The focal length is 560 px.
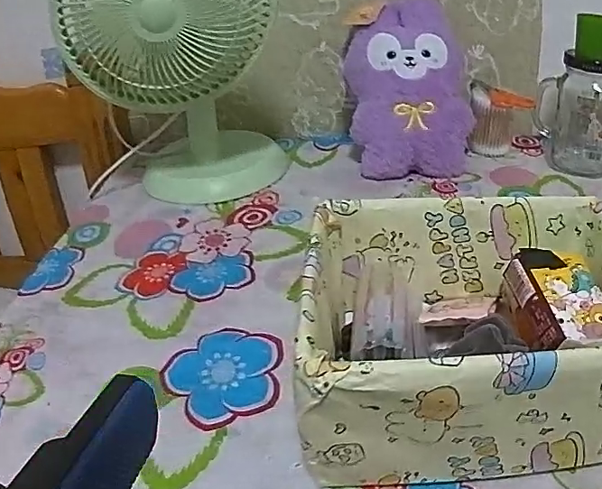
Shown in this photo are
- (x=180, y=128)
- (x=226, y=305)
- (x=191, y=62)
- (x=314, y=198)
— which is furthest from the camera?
(x=180, y=128)

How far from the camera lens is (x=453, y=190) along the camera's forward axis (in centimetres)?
57.2

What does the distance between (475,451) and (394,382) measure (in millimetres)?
71

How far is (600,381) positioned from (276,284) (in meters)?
0.282

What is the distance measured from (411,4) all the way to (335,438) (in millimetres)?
539

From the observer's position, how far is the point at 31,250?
83.5cm

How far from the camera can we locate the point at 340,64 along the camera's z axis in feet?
2.246

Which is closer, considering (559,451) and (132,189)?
(559,451)

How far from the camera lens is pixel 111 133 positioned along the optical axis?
0.713m

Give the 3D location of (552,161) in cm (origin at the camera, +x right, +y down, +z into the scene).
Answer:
(29.3, -9.7, 59.8)

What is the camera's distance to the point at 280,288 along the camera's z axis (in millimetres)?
450

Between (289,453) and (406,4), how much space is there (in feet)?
1.735

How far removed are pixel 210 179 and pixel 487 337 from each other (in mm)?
391

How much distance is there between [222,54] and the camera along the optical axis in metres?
0.481

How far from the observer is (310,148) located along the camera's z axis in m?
0.695

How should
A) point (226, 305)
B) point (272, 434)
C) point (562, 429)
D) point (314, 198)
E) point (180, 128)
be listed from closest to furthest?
point (562, 429) < point (272, 434) < point (226, 305) < point (314, 198) < point (180, 128)

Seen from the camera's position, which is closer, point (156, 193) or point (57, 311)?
point (57, 311)

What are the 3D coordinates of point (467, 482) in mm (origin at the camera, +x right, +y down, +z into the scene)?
(88, 133, 278)

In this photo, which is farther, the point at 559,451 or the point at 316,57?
the point at 316,57

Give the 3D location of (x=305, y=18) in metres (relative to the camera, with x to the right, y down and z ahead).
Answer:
(0.000, -0.282, 0.657)

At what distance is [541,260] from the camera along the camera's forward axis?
11.91 inches

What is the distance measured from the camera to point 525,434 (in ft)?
0.804

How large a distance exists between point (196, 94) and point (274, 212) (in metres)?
0.142
